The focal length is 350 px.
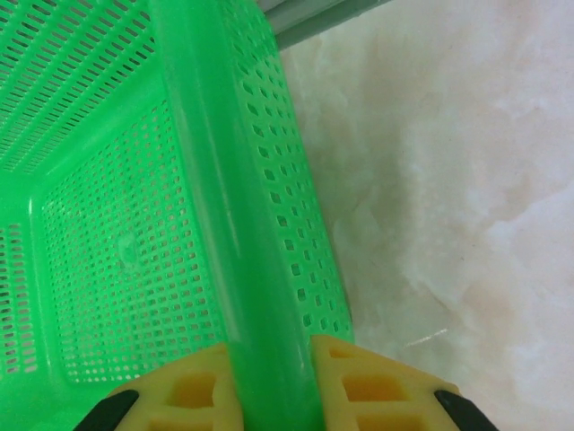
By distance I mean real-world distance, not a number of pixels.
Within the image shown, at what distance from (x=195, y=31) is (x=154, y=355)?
0.203 m

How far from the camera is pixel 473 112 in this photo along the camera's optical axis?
11.7 centimetres

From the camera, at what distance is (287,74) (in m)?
0.168

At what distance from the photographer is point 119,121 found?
0.233 m

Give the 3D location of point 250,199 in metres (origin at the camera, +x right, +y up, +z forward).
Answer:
(-0.007, 0.004, 0.065)

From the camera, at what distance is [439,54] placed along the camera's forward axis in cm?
12.3

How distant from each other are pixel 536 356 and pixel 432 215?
2.13 inches

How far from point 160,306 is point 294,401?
17.5 centimetres

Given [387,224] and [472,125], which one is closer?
[472,125]

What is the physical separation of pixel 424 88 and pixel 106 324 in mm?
255

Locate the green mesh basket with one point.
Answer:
[194,179]

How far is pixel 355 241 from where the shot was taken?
14.8 centimetres

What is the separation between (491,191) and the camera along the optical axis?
0.114 meters

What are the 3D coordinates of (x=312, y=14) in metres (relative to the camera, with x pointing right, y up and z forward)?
(0.011, 0.092, 0.158)

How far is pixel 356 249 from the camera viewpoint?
14.8 cm

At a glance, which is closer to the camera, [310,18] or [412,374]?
[412,374]

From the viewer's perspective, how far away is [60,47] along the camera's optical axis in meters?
0.182
